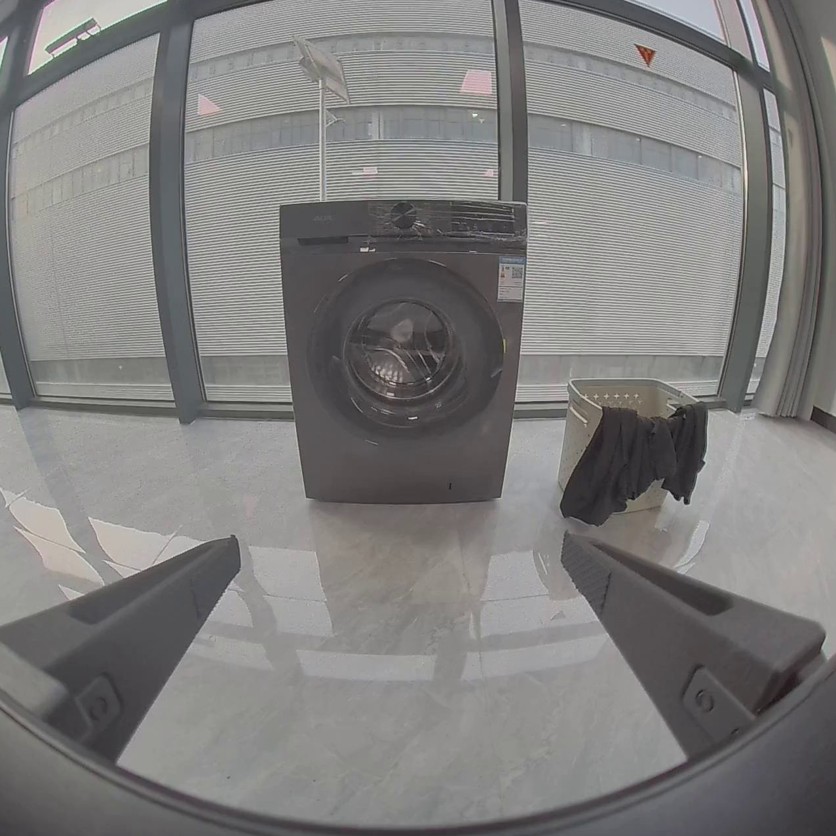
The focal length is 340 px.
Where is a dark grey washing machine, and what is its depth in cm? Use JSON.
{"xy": [404, 295], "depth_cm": 79.2}
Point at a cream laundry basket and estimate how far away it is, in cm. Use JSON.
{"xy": [649, 397], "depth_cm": 98.1}
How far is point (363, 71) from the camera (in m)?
1.138
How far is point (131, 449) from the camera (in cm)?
123.2
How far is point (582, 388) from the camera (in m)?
0.993
